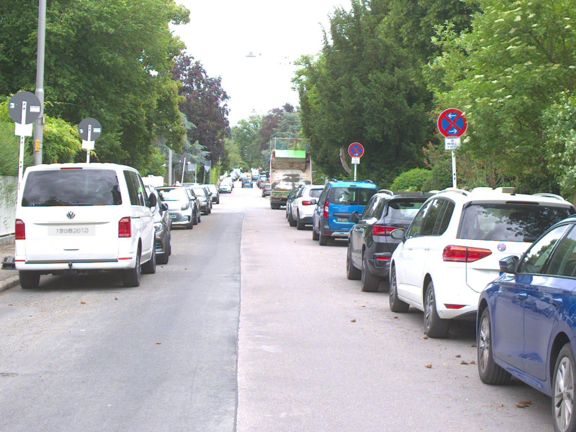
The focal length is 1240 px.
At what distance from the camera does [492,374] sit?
1043 cm

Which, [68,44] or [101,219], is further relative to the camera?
[68,44]

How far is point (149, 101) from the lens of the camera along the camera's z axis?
4074cm

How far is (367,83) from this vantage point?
187 feet

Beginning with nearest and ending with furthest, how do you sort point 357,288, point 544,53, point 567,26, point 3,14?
1. point 357,288
2. point 567,26
3. point 544,53
4. point 3,14

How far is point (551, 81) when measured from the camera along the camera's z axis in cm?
2334

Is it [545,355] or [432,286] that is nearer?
[545,355]

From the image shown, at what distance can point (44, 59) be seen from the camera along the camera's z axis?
122ft

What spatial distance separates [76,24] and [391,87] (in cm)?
2310

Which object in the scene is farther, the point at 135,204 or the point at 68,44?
the point at 68,44

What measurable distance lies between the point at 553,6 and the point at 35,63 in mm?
18596

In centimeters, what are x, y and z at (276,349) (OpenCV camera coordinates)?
(-12, 131, 1221)

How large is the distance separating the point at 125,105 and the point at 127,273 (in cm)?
2217

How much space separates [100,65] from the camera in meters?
41.2

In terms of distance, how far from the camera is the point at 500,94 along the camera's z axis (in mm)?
23617

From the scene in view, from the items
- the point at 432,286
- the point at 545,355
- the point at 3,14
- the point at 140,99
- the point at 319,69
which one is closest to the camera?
the point at 545,355

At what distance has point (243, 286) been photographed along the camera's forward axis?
19906 millimetres

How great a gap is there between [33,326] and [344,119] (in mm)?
45006

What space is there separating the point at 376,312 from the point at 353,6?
45881 mm

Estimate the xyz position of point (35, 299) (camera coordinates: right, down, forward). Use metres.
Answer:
(-3.61, 1.18, 17.71)

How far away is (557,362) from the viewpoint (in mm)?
8107

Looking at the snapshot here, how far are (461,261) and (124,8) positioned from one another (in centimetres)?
2473

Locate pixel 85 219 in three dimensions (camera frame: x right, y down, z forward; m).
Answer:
(-3.06, 0.05, 18.72)
